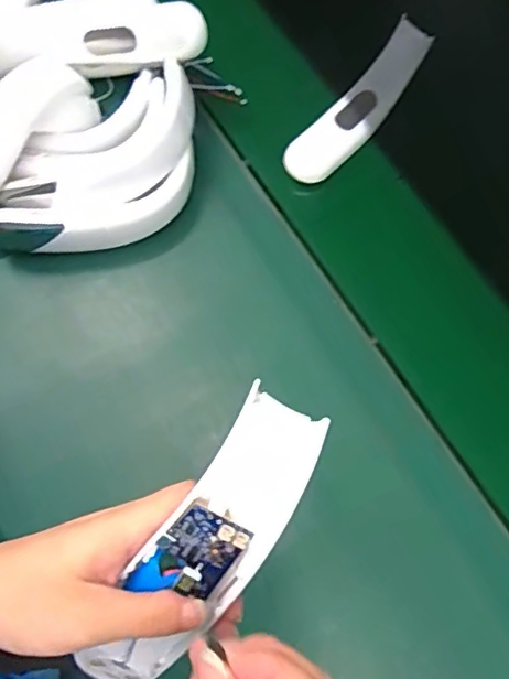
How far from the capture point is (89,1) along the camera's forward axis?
2.267 feet

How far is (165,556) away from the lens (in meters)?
0.29

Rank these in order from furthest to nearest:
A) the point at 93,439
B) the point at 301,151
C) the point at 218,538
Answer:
the point at 301,151
the point at 93,439
the point at 218,538

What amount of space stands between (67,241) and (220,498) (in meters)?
0.41

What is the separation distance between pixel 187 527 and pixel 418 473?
369mm

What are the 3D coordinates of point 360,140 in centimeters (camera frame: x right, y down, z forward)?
(11.6, -21.6, 66.0)

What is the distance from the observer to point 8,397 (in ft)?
2.00

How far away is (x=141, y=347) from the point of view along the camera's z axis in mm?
598

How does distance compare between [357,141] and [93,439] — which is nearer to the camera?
[93,439]

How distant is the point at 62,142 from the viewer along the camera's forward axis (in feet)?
2.09

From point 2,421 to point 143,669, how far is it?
33.1cm

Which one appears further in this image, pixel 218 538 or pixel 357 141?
pixel 357 141

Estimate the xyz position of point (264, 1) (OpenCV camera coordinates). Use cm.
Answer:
(2.0, -59.0, 107.2)

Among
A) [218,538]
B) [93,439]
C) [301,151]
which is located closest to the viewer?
[218,538]

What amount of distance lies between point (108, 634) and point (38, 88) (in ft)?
1.70

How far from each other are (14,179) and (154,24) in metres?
0.21

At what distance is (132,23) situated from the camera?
0.65 metres

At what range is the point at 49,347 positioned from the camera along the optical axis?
615mm

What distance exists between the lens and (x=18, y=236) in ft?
2.00

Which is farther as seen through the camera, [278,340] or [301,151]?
[301,151]

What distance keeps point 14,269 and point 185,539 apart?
445mm

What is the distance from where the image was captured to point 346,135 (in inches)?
25.72

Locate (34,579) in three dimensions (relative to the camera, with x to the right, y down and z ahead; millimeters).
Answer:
(-96, 106, 277)
